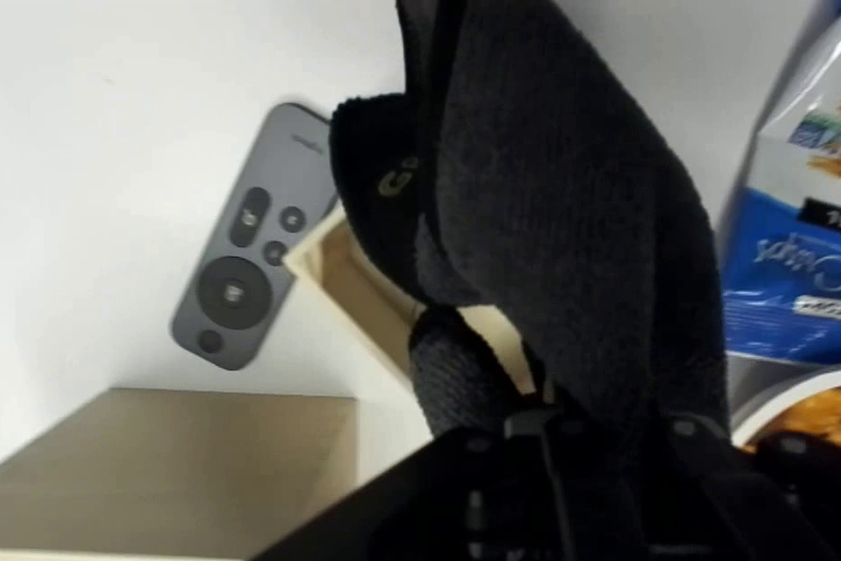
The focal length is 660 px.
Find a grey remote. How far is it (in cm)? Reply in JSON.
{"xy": [283, 196], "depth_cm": 32.1}
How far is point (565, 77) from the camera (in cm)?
13.8
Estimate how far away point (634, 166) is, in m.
0.137
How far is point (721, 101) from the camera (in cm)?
30.9
